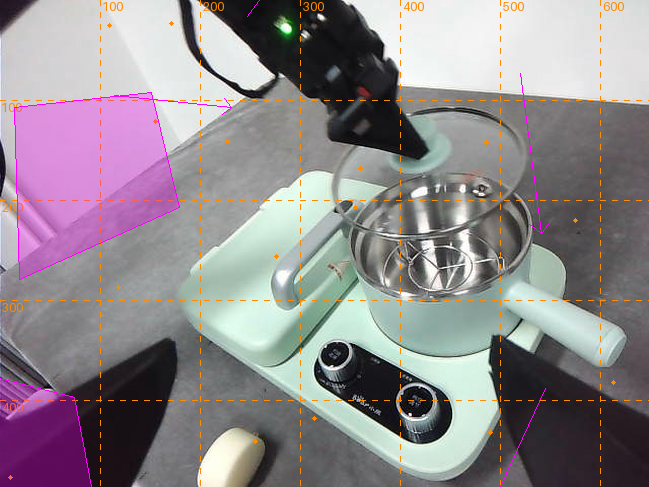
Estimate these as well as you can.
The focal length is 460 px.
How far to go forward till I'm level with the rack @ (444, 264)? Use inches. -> 10.1
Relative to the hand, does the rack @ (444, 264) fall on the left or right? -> right
